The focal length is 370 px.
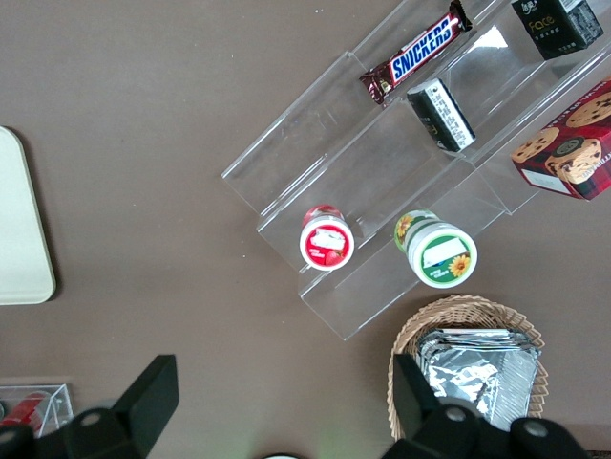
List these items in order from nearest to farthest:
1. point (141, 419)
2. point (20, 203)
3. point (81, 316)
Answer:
point (141, 419) < point (20, 203) < point (81, 316)

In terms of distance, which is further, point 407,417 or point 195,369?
point 195,369

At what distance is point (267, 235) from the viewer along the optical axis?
0.542 m

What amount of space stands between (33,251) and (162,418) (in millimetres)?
559

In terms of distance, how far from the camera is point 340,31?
470mm

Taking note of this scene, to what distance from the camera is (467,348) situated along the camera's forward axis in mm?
508

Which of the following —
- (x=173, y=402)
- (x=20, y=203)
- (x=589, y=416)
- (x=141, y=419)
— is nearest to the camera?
(x=141, y=419)

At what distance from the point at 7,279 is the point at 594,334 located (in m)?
0.929

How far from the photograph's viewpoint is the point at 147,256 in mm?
552

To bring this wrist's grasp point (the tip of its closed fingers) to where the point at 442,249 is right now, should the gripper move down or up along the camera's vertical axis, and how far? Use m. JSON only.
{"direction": "up", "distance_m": 0.037}

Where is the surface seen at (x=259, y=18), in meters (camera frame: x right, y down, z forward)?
(-0.065, -0.270, 0.467)

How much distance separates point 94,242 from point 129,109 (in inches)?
8.04

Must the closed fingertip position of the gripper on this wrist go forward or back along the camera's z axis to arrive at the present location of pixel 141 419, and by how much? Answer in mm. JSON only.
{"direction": "back", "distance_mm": 46}

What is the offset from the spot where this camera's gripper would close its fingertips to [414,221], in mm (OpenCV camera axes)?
(112, -62, 205)

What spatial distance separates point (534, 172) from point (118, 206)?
52.3cm

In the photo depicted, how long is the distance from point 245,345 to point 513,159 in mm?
460

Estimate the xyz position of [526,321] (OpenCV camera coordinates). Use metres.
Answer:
(0.316, 0.134, 0.532)

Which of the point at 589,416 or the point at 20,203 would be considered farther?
the point at 589,416

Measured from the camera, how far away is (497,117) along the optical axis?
47.7 cm

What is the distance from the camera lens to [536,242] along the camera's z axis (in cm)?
54.7

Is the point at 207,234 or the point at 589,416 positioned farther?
the point at 589,416

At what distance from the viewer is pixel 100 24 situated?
0.468m

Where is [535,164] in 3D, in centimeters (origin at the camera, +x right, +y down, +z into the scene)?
(20.4, -5.9, 33.1)

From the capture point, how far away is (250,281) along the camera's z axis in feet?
1.845

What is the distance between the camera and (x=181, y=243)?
546mm

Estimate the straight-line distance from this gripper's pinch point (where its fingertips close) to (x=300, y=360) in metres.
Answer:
0.472

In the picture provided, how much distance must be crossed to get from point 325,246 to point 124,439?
0.970ft
